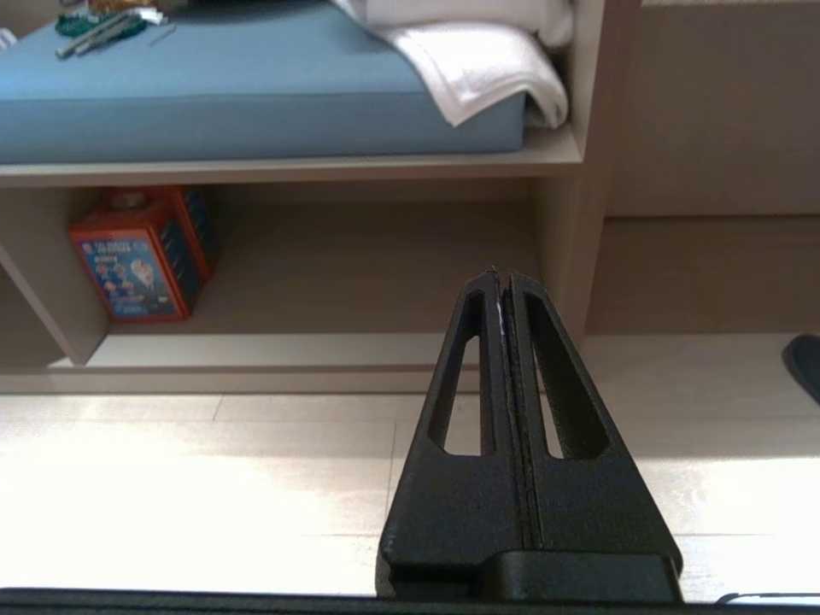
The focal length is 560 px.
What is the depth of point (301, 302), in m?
1.017
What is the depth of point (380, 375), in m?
0.920
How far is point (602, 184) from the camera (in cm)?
68.6
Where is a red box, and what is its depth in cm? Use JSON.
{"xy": [130, 242], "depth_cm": 88.2}
